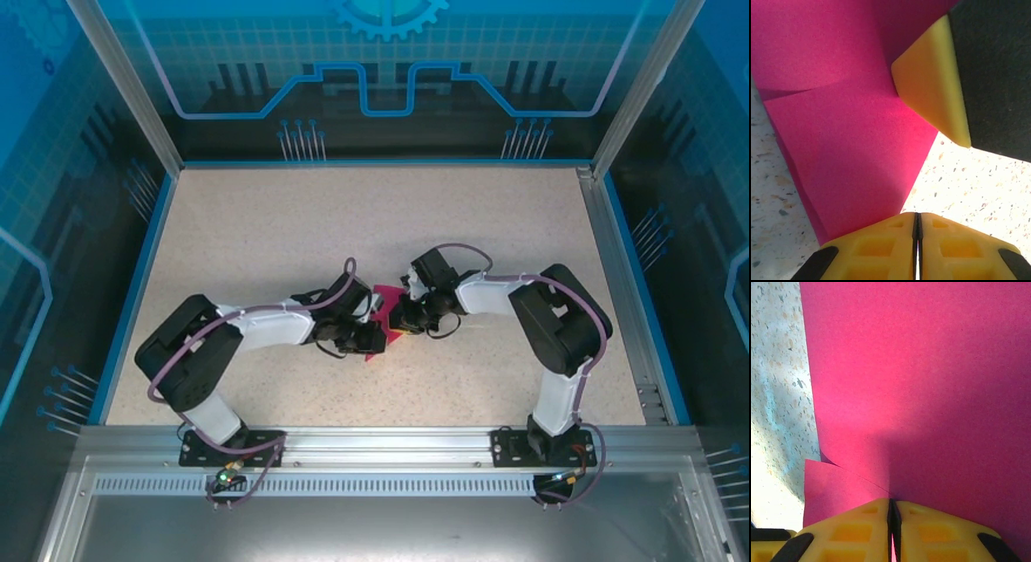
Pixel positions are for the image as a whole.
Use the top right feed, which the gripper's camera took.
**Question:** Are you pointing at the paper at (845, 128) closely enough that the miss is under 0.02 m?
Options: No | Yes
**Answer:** No

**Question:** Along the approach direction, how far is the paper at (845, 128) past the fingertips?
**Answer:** 0.008 m

